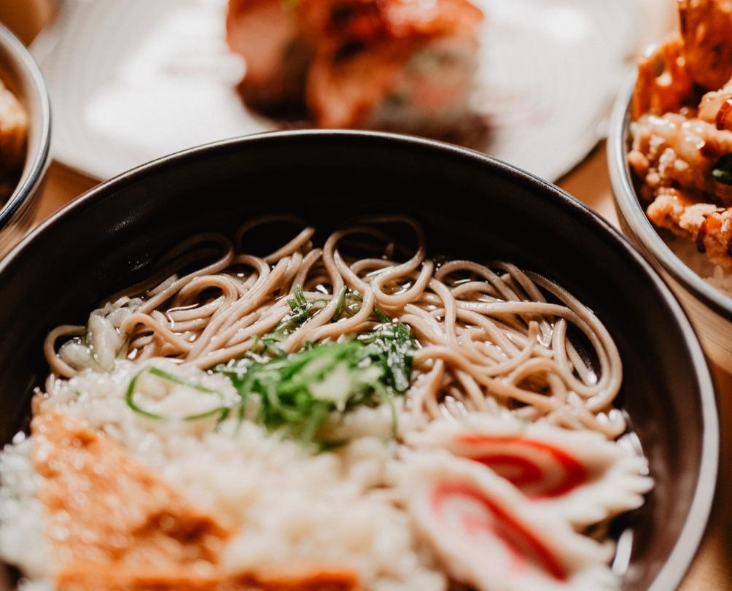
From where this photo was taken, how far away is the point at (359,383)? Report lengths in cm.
About 24.9 centimetres from the camera.
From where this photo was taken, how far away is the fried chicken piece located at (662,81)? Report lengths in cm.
About 30.9 centimetres from the camera.
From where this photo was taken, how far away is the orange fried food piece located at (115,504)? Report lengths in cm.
About 23.3 centimetres from the camera.
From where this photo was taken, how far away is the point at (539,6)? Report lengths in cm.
About 40.6 centimetres from the camera.
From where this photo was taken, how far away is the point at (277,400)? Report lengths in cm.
About 24.6 centimetres from the camera.
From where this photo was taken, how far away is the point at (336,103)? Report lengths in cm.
About 35.4 centimetres from the camera.
